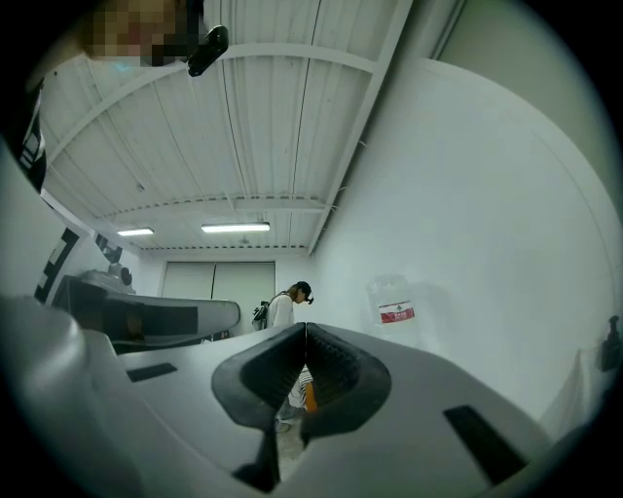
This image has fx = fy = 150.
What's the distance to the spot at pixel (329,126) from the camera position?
1.28 m

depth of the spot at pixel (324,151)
1.57 m

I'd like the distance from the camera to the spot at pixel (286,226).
3.06 m

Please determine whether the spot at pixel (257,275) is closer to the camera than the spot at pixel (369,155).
no

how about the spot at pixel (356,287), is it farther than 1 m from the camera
yes

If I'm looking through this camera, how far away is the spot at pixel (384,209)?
1.16 m

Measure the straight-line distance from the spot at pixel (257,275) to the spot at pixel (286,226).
1.69 m

